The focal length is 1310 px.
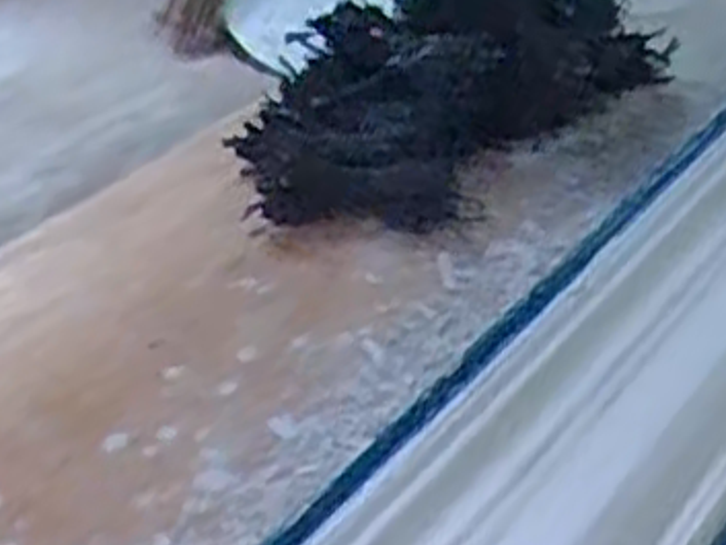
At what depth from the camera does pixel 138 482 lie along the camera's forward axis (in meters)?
0.783

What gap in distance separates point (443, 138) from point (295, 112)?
125mm

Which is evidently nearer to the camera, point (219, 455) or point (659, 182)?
point (219, 455)

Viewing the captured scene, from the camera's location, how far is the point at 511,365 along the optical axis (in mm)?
774

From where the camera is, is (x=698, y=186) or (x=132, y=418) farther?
(x=698, y=186)

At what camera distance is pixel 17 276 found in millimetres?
984

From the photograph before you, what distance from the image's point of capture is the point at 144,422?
82.2 cm

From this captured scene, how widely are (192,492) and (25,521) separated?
0.096 m

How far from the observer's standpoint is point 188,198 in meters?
1.034

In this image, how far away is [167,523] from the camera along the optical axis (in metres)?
0.760

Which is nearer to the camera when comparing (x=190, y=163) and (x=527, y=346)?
(x=527, y=346)

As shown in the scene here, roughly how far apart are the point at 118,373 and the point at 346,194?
0.241 m

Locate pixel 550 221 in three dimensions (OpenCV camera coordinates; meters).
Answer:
(0.146, -0.040, 1.020)

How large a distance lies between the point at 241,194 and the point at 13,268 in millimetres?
182

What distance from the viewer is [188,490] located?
77.4 cm

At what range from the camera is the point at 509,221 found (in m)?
1.006

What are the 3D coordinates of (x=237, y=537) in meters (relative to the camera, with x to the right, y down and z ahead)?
(-0.071, 0.150, 0.739)

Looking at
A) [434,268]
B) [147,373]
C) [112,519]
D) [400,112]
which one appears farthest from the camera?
[400,112]

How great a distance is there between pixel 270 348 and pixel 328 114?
263mm

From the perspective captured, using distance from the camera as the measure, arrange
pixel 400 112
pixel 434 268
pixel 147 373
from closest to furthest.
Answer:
pixel 147 373, pixel 434 268, pixel 400 112

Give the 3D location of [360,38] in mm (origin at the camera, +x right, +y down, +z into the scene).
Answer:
(-2, -193, 1076)

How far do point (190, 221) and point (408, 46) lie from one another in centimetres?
23.2

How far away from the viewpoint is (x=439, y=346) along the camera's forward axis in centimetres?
89.5
